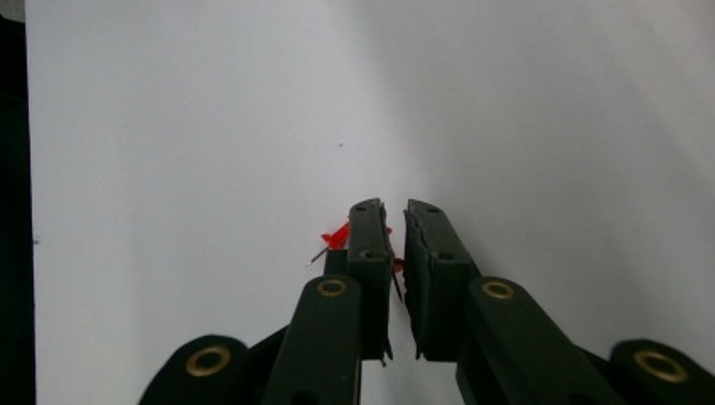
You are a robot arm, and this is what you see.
the surface at (x=582, y=137) or the surface at (x=393, y=233) nearer camera ... the surface at (x=393, y=233)
the surface at (x=639, y=154) distance from lens ... 12.6 cm
the loose pin @ (x=336, y=237) observed depth ... 11.4 cm
line length the surface at (x=639, y=154) to the loose pin @ (x=336, y=237) ... 10.9 cm
